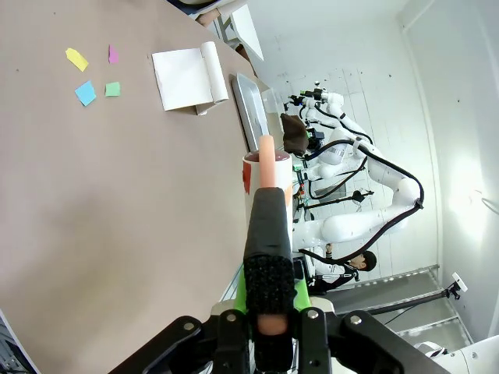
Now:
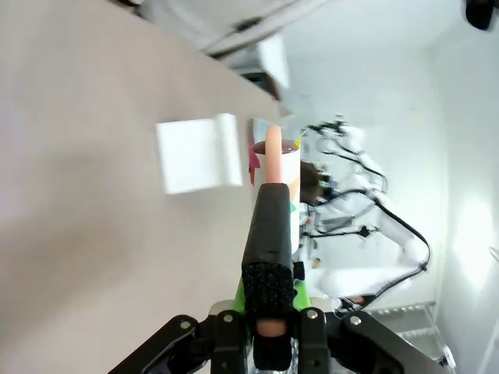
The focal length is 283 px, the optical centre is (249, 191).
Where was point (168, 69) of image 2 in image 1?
[157, 16]
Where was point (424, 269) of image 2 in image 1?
[421, 207]
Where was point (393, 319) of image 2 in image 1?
[398, 285]
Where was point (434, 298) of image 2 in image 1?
[437, 261]
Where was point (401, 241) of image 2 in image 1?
[394, 184]
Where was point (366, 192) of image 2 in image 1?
[353, 143]
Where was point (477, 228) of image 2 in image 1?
[469, 183]
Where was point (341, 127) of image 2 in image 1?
[320, 94]
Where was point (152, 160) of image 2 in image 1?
[150, 79]
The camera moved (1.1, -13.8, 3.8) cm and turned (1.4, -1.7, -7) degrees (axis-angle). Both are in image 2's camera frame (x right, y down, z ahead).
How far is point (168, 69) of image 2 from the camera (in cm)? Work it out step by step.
In image 1: (157, 16)
Lens distortion: too large to triangulate
Depth ≈ 41.2 cm
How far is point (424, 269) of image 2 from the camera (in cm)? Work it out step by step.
In image 1: (421, 207)
Lens distortion: too large to triangulate
Depth ≈ 92.8 cm
